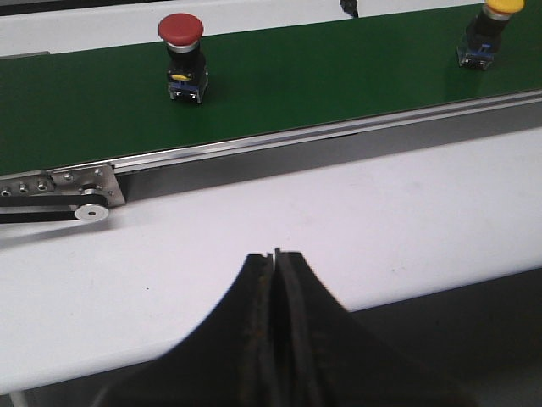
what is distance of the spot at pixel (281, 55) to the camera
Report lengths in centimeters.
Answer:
Maybe 44.6 centimeters.
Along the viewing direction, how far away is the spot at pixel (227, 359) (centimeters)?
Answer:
It's roughly 6.5 centimeters from the lens.
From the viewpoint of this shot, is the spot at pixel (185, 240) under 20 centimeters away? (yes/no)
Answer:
no
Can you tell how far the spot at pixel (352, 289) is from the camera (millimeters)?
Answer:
378 millimeters from the camera.
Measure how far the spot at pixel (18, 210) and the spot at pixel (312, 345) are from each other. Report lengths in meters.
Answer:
0.352 meters
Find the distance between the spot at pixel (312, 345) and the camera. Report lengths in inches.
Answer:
I'd estimate 2.8 inches.
